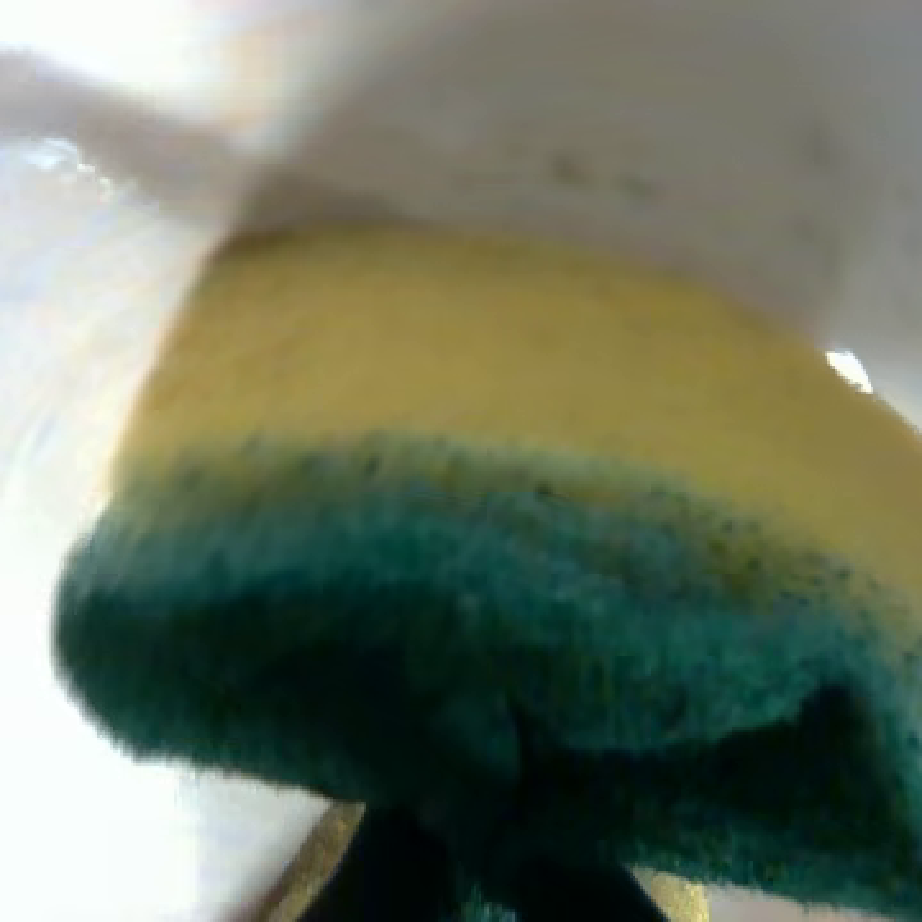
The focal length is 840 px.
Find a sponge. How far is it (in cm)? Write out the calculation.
Location: (352, 585)
Opposite edges: (510, 866), (716, 295)
Span in pixels = √((716 - 510)² + (866 - 295)²) = 607 px
Physical span ≈ 5.5 cm
Distance from the camera = focal length × physical span / span in pixels = 840 × 5.5 / 607 = 7.6 cm
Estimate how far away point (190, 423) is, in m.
0.071
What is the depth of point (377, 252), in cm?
7.6
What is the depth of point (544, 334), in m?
0.075
